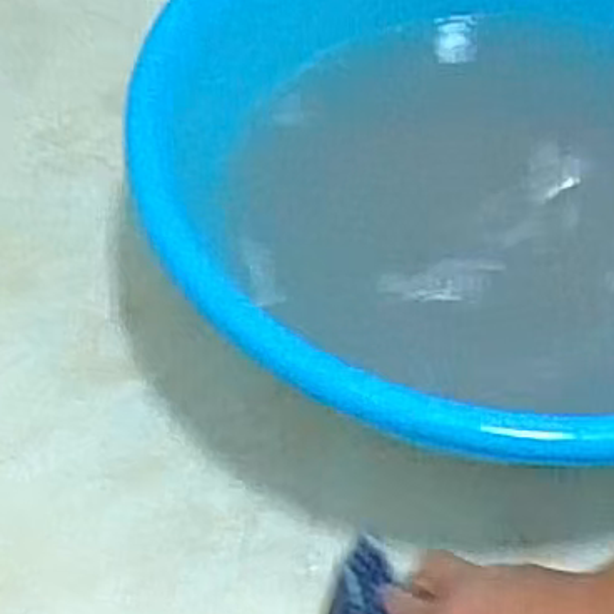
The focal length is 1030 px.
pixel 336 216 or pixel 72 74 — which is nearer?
pixel 336 216

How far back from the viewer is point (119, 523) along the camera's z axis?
1.864ft

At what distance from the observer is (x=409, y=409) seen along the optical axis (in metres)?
0.441

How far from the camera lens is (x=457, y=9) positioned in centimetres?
66.3

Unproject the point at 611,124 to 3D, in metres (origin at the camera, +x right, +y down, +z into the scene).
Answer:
(0.180, -0.108, 0.611)

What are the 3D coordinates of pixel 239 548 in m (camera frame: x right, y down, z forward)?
(-0.037, 0.131, 0.555)

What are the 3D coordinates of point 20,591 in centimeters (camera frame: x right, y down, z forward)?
(-15.3, 15.2, 54.4)

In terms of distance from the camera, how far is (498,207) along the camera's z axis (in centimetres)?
62.1

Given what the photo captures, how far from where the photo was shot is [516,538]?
1.814 feet

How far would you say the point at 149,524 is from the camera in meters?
0.566

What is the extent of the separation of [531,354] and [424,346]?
59 mm

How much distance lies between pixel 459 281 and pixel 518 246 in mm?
43

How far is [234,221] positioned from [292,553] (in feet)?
0.617

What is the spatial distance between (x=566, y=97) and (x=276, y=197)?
0.188 meters

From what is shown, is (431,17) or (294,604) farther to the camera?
(431,17)

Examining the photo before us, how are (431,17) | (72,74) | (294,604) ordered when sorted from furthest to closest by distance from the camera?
(72,74) → (431,17) → (294,604)

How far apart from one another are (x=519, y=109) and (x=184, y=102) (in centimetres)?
20.8

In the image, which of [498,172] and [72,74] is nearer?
[498,172]

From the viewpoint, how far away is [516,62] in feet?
2.121

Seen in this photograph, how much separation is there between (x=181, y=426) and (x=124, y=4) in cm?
39.7

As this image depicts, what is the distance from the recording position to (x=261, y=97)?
639 mm

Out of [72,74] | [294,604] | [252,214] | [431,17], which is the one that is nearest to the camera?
[294,604]

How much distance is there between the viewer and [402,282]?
596mm
